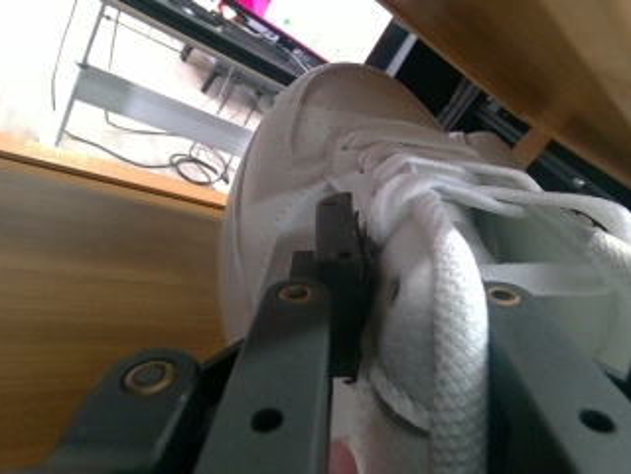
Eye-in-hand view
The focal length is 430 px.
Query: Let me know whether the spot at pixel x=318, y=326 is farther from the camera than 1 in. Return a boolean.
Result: True
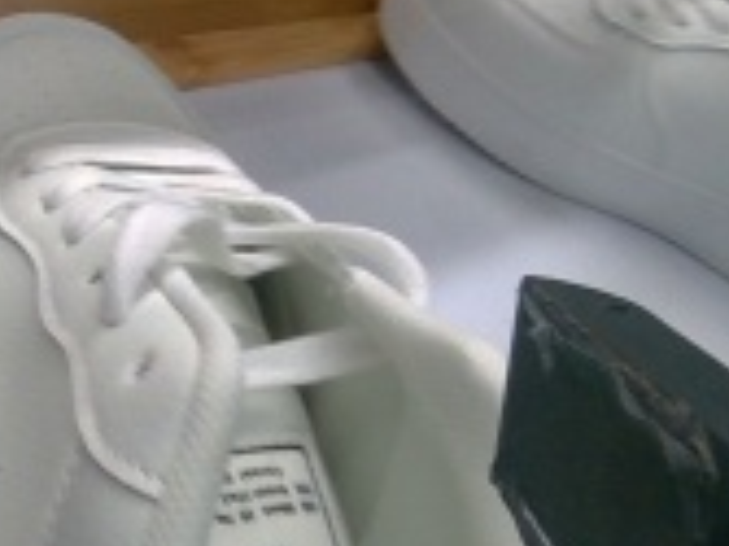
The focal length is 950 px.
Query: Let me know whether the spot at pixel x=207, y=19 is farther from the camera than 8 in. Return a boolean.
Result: True
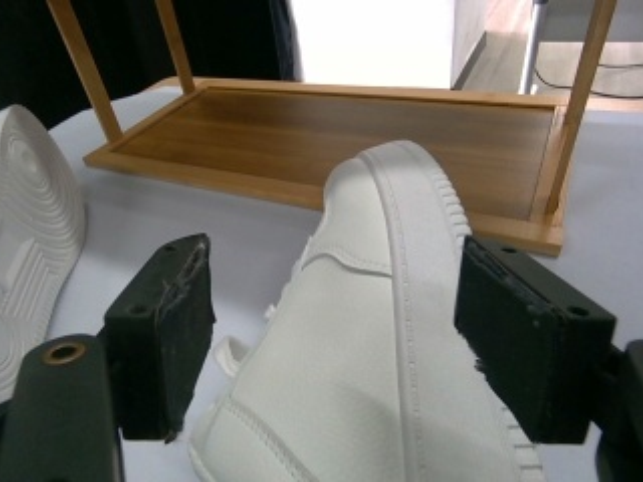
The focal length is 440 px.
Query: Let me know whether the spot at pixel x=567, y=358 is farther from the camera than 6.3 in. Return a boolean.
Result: False
